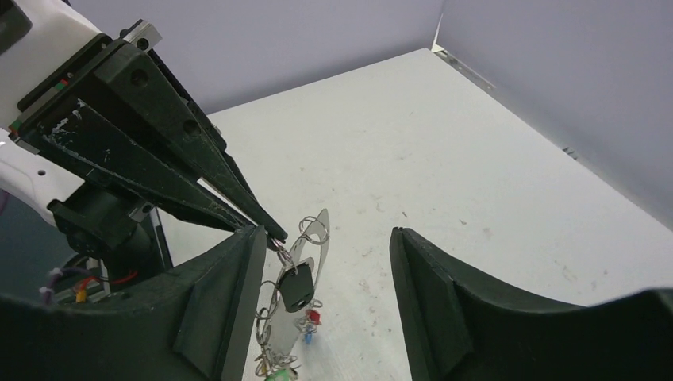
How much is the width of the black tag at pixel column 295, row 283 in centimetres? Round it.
2 centimetres
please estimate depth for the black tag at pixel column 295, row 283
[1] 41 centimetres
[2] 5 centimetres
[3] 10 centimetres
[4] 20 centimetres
4
